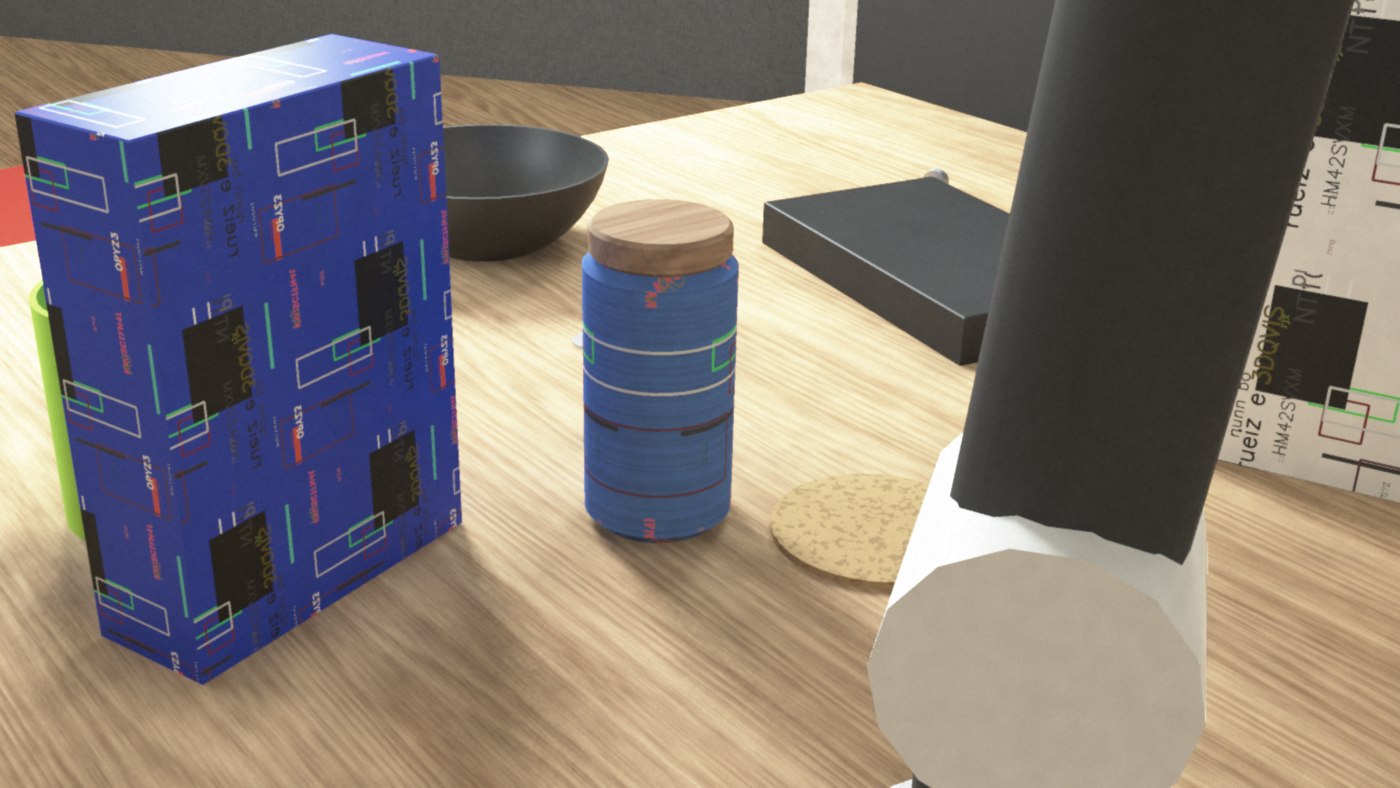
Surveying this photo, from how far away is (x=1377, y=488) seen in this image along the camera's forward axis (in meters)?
0.79

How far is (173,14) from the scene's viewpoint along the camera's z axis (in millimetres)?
4585

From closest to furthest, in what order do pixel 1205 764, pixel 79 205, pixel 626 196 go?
pixel 79 205, pixel 1205 764, pixel 626 196

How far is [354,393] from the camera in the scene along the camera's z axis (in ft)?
2.17

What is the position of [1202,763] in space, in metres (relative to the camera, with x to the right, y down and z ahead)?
(0.190, 0.139, 0.600)

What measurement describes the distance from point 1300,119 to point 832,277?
67.5cm

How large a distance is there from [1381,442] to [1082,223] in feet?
1.57

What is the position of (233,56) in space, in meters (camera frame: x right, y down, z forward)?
(-1.346, -0.974, 4.591)

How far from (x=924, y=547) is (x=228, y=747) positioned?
1.004 ft

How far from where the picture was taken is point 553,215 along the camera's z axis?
1029 millimetres

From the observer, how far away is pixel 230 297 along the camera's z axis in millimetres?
591

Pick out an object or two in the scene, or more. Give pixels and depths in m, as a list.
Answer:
- box [249, 336]: 0.604 m
- jar [659, 368]: 0.694 m

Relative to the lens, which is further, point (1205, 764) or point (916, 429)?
point (916, 429)

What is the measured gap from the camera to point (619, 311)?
0.69 metres

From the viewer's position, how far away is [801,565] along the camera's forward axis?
2.363ft

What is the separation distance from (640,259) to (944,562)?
30.4 centimetres

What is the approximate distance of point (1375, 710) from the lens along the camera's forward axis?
2.076ft

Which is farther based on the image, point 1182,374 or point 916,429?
point 916,429
